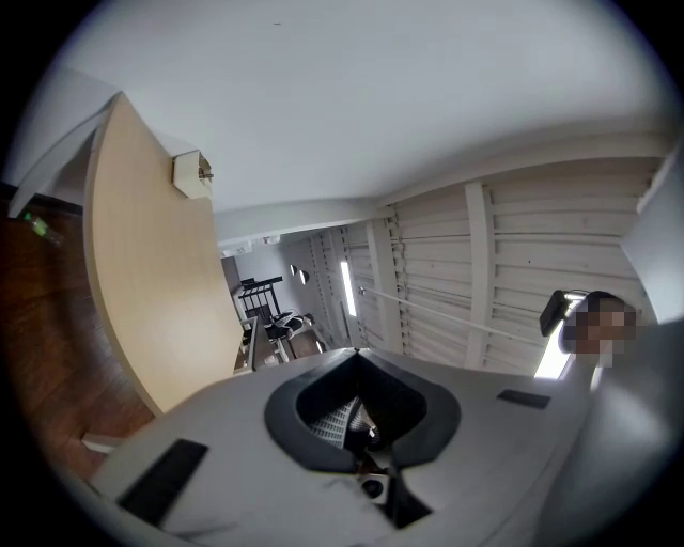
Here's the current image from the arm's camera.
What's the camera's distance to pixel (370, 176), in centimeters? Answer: 114.3
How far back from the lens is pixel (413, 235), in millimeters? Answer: 2075
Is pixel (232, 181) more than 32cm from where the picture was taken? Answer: Yes
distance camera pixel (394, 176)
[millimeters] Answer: 1187
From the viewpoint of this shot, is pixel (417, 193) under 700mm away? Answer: No
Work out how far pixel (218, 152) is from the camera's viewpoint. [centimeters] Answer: 45.1
